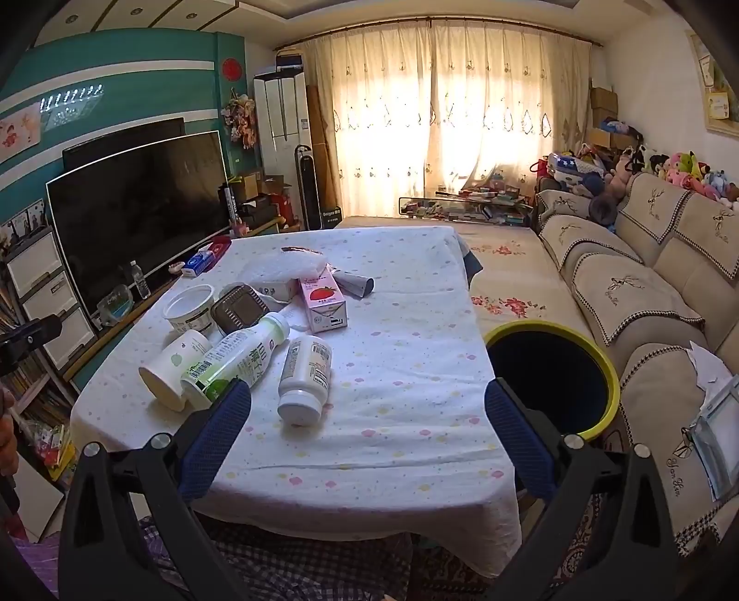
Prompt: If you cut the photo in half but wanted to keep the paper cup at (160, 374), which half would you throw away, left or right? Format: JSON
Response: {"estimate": "right"}

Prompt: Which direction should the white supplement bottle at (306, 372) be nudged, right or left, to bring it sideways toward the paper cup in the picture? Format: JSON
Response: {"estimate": "left"}

